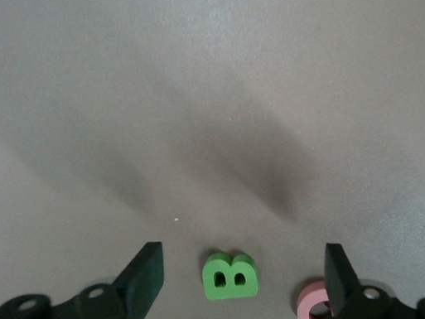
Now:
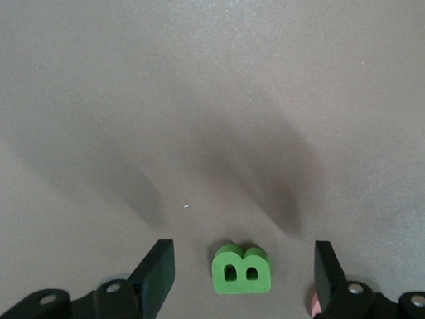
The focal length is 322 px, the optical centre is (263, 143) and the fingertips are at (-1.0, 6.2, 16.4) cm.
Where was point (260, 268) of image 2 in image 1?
[247, 274]
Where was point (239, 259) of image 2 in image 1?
[227, 266]
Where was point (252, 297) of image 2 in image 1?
[241, 301]
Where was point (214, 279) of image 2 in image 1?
[205, 286]
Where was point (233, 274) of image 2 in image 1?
[222, 280]
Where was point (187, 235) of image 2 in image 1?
[177, 239]
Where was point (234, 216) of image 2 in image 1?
[223, 223]
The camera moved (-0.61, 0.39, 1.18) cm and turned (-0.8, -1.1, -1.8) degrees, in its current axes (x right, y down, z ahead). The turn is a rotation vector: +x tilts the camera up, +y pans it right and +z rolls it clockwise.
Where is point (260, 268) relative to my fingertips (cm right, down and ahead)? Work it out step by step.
Same point in image 1: (247, 274)
Lens distortion: small
Corrected for the turn = (247, 274) rotated by (0.8, 1.1, 1.8) degrees = (249, 268)
Disparity in x = 249 - 260 = -11 px
Pixels from centre = 249 - 263 = -14 px
Depth = (focal length × move right - pixels from centre × move ahead) / disparity = (322 × (-0.61) - (-14) × 1.18) / (-11) = (-196.42 - (-16.52)) / (-11) = -179.9 / (-11) = 16.4 cm
Right of the camera = (x - centre x) × depth / focal length = (260 - 263) × 16.4 / 322 = -0.2 cm
Down from the camera = (y - centre y) × depth / focal length = (268 - 143) × 16.4 / 322 = 6.4 cm
From the fingertips = (right, down, depth) - fingertips = (-0.2, 6.4, 16.4) - (-1.0, 6.2, 16.4) = (0.8, 0.2, 0.0) cm
Between the fingers? yes
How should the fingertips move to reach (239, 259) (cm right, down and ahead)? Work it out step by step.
Same point in image 1: (227, 266)
Lens distortion: small
Corrected for the turn = (227, 266) rotated by (0.8, 1.1, 1.8) degrees = (230, 260)
Disparity in x = 230 - 239 = -9 px, too small to triangulate
Depth by eye ≈ 17.2 cm
Right of the camera = (x - centre x) × depth / focal length = (239 - 263) × 17.2 / 322 = -1.3 cm
Down from the camera = (y - centre y) × depth / focal length = (259 - 143) × 17.2 / 322 = 6.2 cm
From the fingertips = (right, down, depth) - fingertips = (-1.3, 6.2, 17.2) - (-1.0, 6.2, 16.4) = (-0.3, 0.0, 0.8) cm
Between the fingers? maybe
